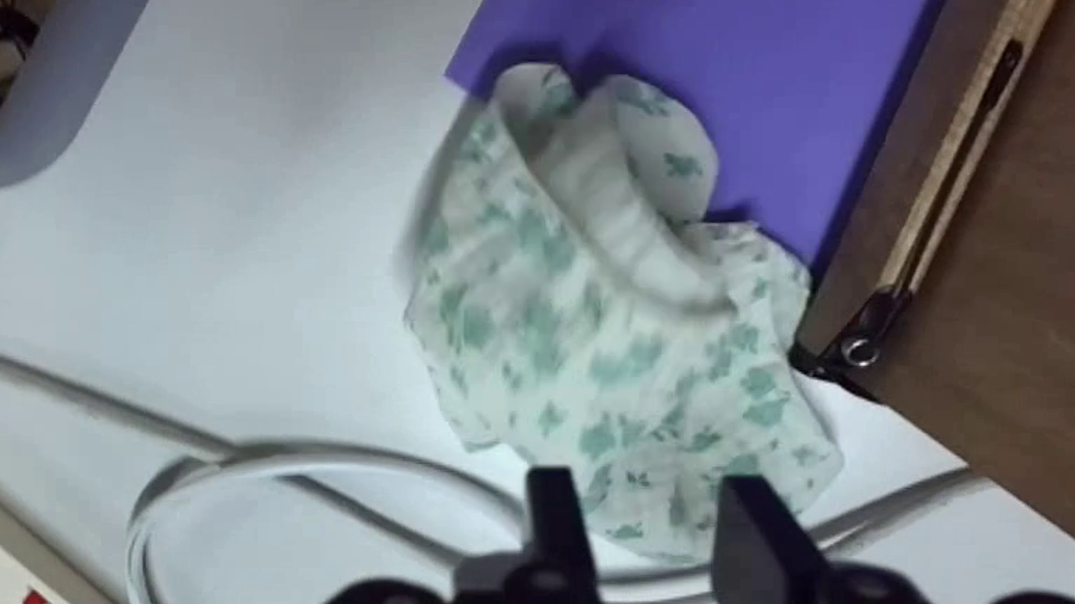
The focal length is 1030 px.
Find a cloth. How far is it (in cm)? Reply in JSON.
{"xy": [606, 311], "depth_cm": 40.5}
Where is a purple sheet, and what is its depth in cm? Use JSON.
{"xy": [756, 10], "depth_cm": 36.6}
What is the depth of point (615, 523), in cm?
44.4
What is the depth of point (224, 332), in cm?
43.1
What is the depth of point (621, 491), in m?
0.438
